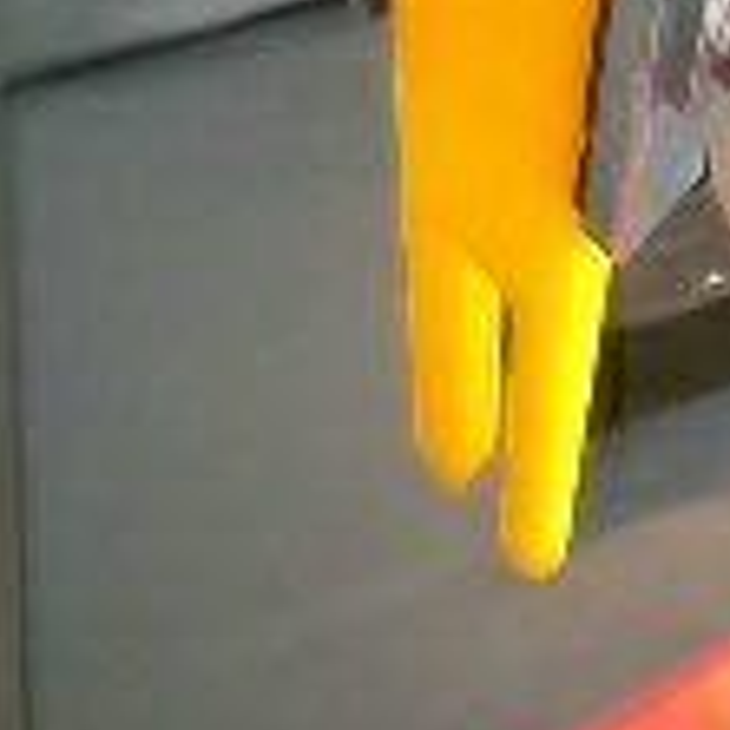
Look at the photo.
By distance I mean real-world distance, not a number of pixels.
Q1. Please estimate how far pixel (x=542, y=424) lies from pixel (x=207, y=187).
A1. 33.4 cm.

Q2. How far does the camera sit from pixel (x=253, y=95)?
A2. 52.5 cm.

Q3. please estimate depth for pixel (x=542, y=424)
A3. 19.3 cm.

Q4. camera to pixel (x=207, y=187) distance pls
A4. 50.1 cm.

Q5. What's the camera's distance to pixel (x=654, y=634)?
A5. 39.7 cm.

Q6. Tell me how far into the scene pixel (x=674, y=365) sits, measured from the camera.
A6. 41.5 cm.

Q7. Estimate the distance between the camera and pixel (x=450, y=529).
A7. 41.9 cm.

